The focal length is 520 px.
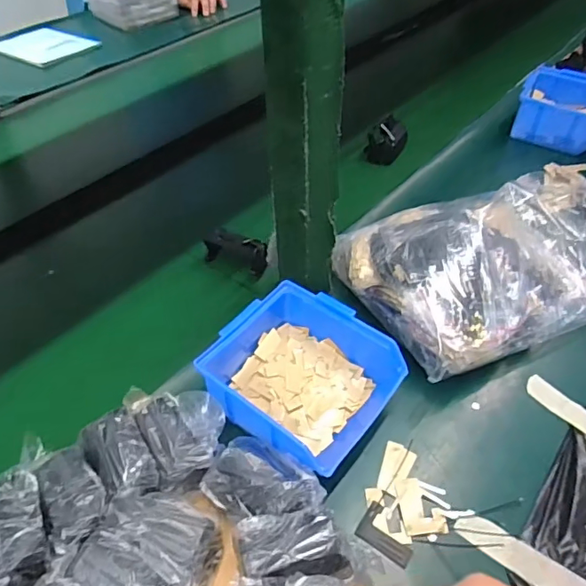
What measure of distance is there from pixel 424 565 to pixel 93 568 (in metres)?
0.23

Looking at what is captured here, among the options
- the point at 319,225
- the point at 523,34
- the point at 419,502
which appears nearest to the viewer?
the point at 419,502

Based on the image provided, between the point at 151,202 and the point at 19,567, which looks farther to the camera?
the point at 151,202

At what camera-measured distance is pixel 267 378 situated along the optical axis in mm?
454

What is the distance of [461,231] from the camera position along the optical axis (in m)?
0.50

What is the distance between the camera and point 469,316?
0.46 meters

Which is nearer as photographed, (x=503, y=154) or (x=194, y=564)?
(x=194, y=564)

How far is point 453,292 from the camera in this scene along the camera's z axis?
0.46 meters

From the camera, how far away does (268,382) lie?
1.483 ft

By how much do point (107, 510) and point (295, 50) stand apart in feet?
1.11

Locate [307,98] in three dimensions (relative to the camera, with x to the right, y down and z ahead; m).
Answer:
(0.011, -0.142, 0.376)

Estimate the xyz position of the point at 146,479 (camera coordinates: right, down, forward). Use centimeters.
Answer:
(-10.3, 13.2, 36.6)

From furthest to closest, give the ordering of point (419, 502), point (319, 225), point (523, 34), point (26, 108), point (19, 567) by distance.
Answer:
point (523, 34)
point (26, 108)
point (319, 225)
point (419, 502)
point (19, 567)

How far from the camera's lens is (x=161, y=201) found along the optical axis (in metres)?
0.73

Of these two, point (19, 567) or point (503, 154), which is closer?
point (19, 567)

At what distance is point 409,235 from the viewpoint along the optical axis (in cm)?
50.7

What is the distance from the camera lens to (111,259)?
2.309ft

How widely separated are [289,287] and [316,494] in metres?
0.18

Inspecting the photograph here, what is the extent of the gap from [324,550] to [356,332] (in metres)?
0.18

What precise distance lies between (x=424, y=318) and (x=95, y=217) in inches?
18.24

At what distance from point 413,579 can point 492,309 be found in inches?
9.15

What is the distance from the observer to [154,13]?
1.19 meters

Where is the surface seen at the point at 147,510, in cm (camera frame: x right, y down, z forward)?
(-9.7, 14.5, 34.5)
